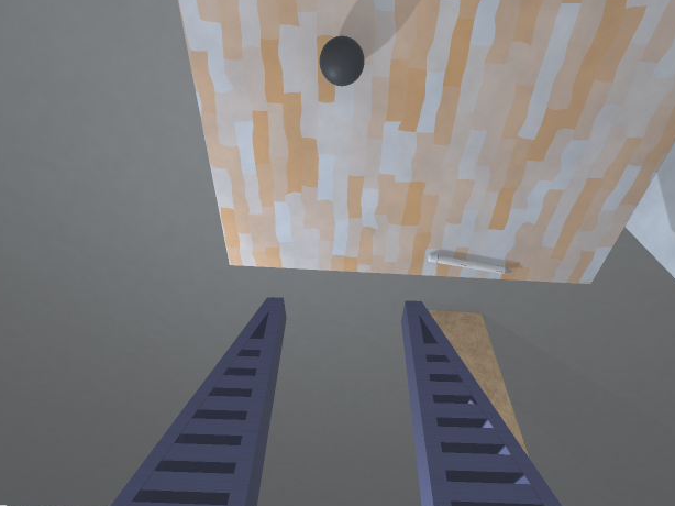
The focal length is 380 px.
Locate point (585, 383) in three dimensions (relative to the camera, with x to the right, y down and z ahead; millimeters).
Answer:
(1400, 735, 2156)

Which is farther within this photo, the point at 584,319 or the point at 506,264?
the point at 584,319

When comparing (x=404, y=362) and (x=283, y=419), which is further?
(x=283, y=419)

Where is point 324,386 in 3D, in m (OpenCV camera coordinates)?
(-0.079, 0.808, 2.310)

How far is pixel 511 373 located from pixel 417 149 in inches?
81.71

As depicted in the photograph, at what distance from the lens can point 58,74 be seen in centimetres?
125.8

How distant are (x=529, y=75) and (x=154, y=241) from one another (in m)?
1.647

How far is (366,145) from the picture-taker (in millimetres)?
432

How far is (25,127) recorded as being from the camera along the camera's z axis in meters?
1.378

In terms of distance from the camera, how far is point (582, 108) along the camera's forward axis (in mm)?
395

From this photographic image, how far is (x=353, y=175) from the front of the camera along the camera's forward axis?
45.6 cm

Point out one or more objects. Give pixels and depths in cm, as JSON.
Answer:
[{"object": "ball", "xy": [342, 61], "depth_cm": 34.0}, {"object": "pen", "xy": [468, 264], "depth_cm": 51.9}]

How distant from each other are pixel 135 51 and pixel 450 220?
122.1 centimetres

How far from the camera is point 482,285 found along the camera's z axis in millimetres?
1740

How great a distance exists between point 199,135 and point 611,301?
6.312ft

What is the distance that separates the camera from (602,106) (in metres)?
0.392

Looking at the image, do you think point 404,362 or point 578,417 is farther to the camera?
point 578,417

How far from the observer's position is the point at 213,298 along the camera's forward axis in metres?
1.884
